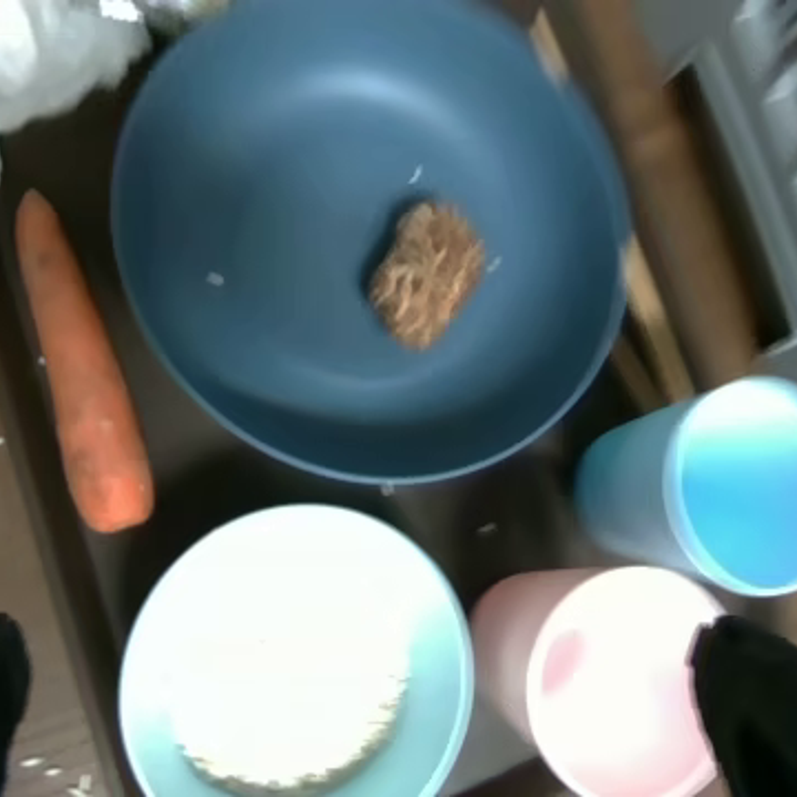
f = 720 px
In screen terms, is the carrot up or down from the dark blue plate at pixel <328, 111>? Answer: Down
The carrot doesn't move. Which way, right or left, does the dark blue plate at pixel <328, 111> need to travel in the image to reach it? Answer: Left
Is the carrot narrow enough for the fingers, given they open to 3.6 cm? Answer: Yes
